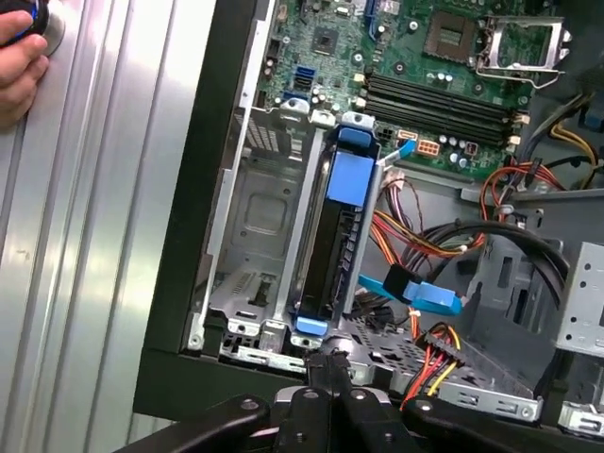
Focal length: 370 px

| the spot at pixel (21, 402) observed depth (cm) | 36.3 |
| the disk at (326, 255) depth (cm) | 21.0 |
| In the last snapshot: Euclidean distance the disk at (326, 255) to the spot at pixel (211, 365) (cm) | 8.3 |
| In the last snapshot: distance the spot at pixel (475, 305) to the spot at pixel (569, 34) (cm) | 25.3 |
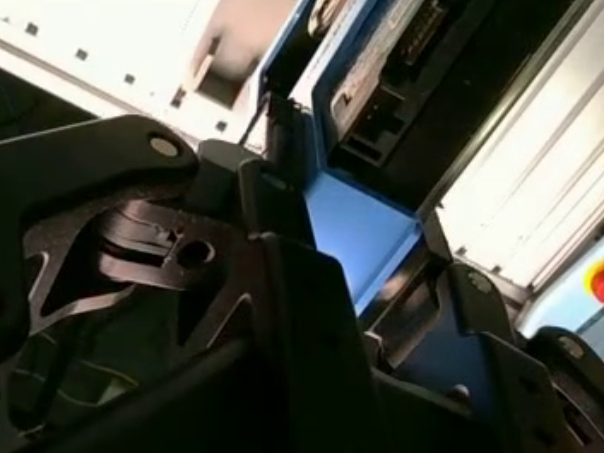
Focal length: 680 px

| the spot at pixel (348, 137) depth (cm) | 13.1 |
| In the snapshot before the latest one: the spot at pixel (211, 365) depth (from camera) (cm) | 19.0 |
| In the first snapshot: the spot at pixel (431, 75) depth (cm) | 34.3 |
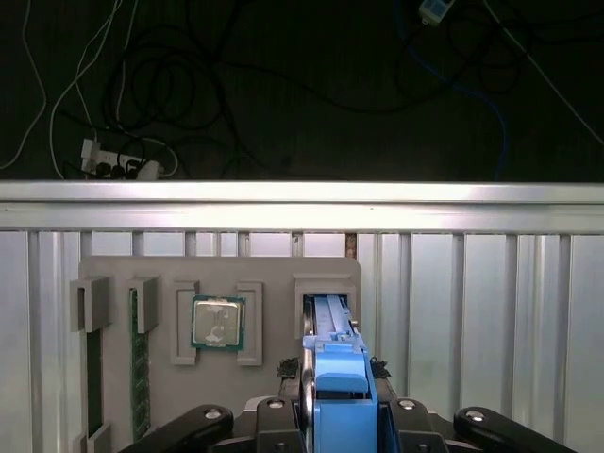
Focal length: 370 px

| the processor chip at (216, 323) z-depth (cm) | 26.0 |
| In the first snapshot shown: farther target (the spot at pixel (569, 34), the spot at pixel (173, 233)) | spot at pixel (569, 34) |
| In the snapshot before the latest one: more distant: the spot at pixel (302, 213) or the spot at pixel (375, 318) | spot at pixel (375, 318) |
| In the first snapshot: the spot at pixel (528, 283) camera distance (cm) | 35.8 |
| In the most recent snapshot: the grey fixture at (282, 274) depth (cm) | 27.0 |
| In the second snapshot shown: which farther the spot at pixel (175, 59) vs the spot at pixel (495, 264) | spot at pixel (495, 264) |
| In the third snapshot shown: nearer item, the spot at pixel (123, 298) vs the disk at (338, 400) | disk at (338, 400) |
